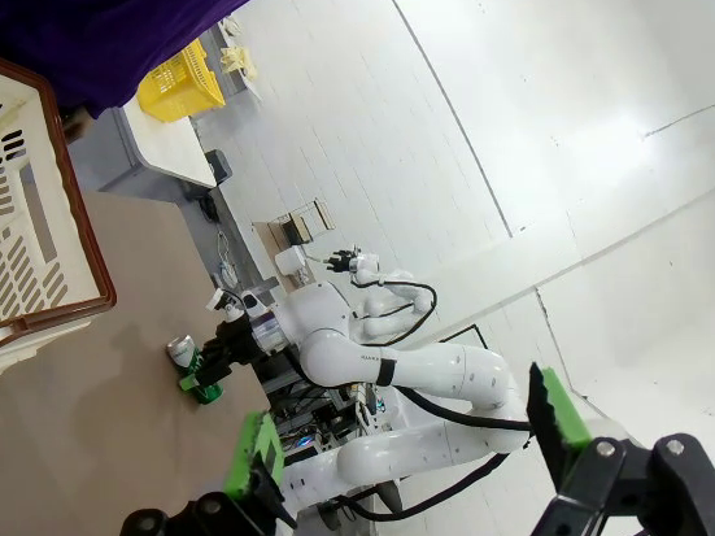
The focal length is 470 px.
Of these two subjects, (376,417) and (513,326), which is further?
(513,326)

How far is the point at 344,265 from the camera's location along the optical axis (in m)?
3.019

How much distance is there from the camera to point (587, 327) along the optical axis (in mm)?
4424

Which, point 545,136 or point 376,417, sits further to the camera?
point 545,136

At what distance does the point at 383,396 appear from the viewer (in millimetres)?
3176

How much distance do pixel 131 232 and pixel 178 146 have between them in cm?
66.5

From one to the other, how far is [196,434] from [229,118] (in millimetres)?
4271

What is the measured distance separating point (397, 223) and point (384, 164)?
0.589m

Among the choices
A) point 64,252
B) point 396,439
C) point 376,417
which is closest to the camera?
point 64,252

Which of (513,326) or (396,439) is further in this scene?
(513,326)

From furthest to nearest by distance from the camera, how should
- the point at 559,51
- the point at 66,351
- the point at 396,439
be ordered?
the point at 559,51 > the point at 396,439 > the point at 66,351

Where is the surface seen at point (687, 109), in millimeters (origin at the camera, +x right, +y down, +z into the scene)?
(3584, -1759, 4052)

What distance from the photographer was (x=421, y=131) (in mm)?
4396

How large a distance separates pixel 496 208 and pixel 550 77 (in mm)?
1486

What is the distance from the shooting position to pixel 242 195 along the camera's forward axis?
459.7 centimetres

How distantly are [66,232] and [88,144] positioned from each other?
7.788ft

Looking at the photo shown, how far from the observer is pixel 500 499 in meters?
3.752

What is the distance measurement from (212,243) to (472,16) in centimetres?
341.2

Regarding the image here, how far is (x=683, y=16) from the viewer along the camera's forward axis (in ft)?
11.662

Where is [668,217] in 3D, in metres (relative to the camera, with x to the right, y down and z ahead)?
(3.315, -0.559, 4.245)

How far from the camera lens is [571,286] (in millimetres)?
4406

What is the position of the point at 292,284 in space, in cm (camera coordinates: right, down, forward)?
(-39.8, 10.3, 287.1)

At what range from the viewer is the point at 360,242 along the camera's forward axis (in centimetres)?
452.0
